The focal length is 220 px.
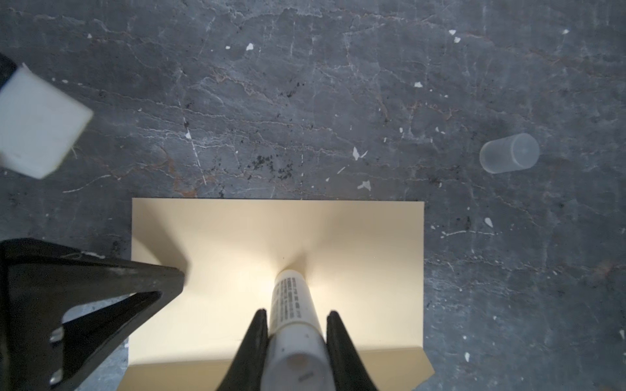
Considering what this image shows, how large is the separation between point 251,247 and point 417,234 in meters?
0.132

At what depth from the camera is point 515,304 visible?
0.185 metres

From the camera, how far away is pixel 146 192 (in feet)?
0.516

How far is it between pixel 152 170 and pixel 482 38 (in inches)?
11.21

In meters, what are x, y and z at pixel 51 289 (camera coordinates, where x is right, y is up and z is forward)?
(-0.101, -0.036, 0.089)

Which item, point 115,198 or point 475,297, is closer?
point 115,198

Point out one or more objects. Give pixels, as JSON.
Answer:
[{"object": "clear plastic cap", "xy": [509, 153]}, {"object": "white glue stick", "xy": [292, 305]}]

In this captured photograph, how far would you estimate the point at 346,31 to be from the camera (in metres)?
0.174

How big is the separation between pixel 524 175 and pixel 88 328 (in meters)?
0.327

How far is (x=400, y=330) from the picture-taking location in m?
0.174

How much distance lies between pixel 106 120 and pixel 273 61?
12.6 cm

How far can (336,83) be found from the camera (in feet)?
0.567

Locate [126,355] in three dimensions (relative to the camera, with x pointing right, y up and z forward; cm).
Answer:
(-12.1, -10.5, 15.3)

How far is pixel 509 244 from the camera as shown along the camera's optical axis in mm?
186

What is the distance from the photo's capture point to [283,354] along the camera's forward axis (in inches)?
2.59

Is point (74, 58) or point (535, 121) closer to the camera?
point (74, 58)

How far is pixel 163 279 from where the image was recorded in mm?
137
